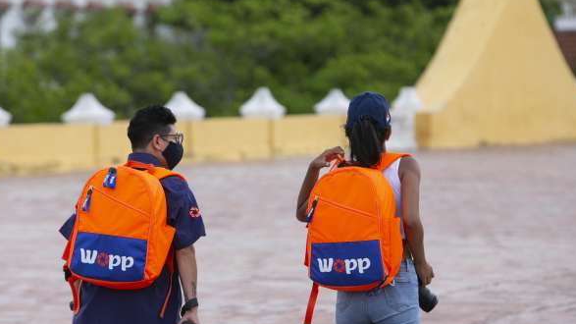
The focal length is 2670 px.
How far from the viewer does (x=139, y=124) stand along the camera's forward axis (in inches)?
362

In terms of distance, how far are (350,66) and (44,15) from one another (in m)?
14.4

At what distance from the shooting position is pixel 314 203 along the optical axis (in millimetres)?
9052

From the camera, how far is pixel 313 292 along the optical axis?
9485mm

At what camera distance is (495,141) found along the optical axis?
48.8 meters

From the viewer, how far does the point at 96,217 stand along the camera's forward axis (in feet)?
29.2

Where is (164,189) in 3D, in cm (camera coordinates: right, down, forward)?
(-41, 9, 895)

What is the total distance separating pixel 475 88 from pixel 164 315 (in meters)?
39.4

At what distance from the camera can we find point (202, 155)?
41.7 metres

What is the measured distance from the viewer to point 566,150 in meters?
45.5

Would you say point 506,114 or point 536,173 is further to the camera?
point 506,114

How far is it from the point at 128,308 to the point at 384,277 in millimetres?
873

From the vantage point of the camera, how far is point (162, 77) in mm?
61245

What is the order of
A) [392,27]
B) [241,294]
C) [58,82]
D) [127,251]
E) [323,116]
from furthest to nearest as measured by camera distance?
[392,27], [58,82], [323,116], [241,294], [127,251]

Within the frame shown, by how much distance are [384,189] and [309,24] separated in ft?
189

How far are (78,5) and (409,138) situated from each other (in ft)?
106

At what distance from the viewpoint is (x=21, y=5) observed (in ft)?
242

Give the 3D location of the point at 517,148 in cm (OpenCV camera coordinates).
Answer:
(402, -23, 4683)

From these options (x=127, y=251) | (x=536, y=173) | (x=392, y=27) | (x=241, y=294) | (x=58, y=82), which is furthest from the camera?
(x=392, y=27)

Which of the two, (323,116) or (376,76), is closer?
(323,116)

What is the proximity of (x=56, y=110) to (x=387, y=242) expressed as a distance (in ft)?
144

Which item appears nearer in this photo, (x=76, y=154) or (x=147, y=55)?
(x=76, y=154)

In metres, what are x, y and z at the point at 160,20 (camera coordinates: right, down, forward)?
(-3.31, -3.68, 69.28)
